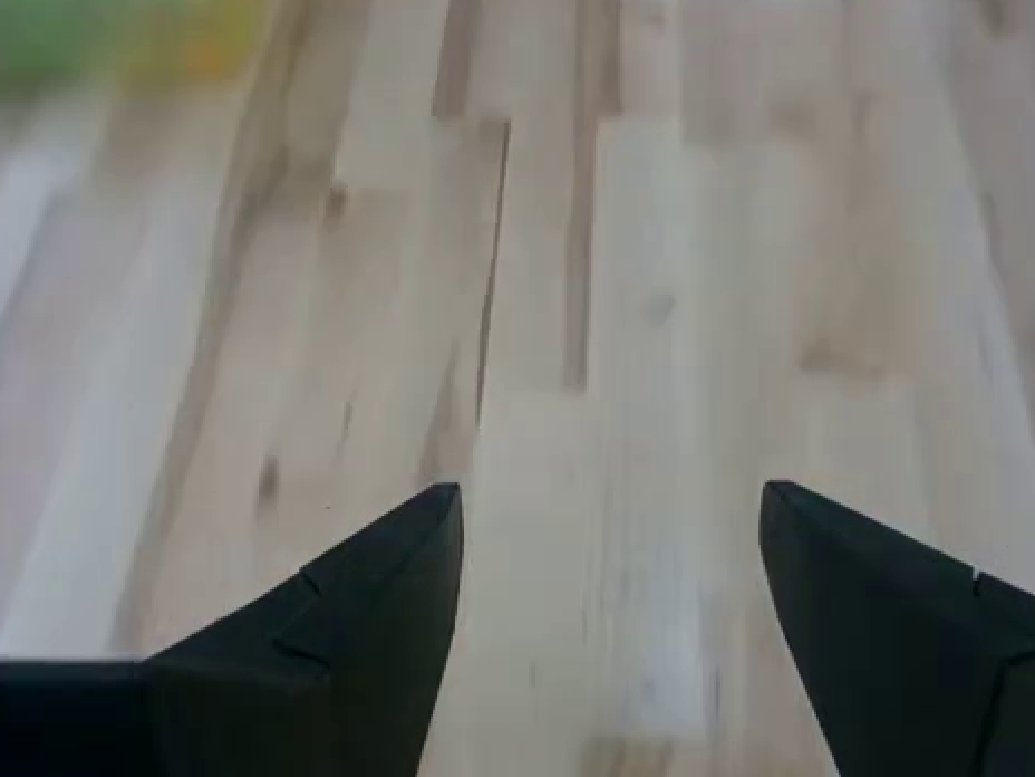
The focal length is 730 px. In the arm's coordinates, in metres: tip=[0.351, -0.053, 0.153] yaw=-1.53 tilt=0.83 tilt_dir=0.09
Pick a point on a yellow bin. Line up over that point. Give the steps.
Yellow bin: pixel (21, 27)
Where the gripper would land: (606, 652)
Offset right in the picture ≈ -0.288 m
Offset up in the picture ≈ 0.294 m
Picture right, in the arm's axes = (cos(yaw), sin(yaw)) = (cos(-1.53), sin(-1.53)) = (0.041, -0.999)
Picture up, in the arm's axes = (-sin(yaw), cos(yaw)) = (0.999, 0.041)
Move = offset right * picture right + offset up * picture up = -0.288 * (0.041, -0.999) + 0.294 * (0.999, 0.041) = (0.282, 0.300) m
Target = tip + move = (0.351, -0.053) + (0.282, 0.300) = (0.633, 0.247) m
Distance to move = sqrt(0.282^2 + 0.300^2) = 0.412 m
Lined up to begin with (within 0.02 m)? 0.412 >= 0.02, so no
